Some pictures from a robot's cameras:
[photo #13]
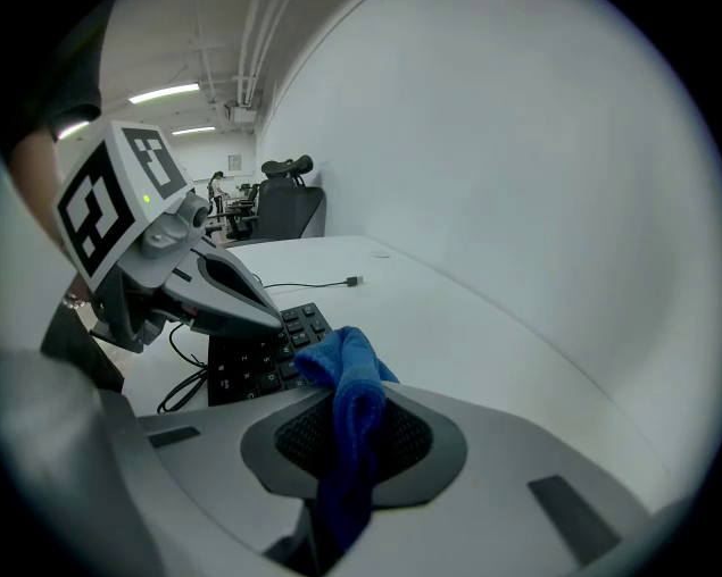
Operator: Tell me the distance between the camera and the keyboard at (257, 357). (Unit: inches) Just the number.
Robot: 5.3
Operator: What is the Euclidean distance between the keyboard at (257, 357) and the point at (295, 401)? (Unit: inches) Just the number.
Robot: 3.5
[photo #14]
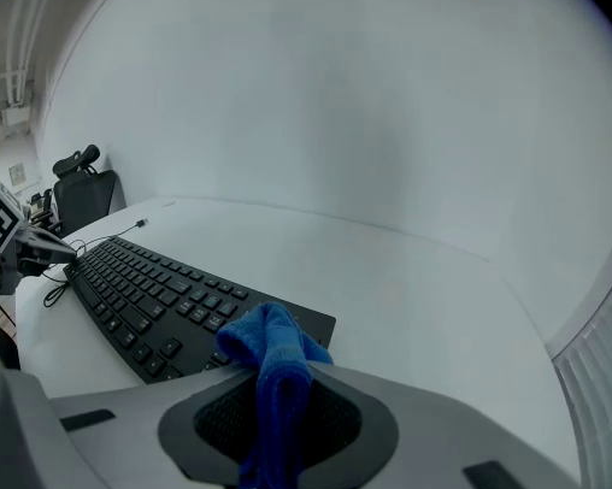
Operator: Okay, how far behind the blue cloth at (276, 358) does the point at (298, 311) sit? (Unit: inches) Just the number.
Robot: 3.2
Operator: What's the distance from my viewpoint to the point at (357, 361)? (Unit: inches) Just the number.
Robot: 5.4
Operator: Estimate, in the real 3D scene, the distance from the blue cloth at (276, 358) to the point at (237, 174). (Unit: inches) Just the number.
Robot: 21.3
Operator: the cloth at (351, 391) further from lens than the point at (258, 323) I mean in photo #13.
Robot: no
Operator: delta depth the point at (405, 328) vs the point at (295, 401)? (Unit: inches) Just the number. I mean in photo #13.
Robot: 6.4
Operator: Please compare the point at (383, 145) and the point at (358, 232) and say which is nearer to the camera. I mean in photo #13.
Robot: point at (383, 145)
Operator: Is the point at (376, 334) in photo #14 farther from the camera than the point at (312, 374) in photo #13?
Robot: yes
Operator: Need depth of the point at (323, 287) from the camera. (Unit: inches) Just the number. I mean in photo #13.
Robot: 11.8
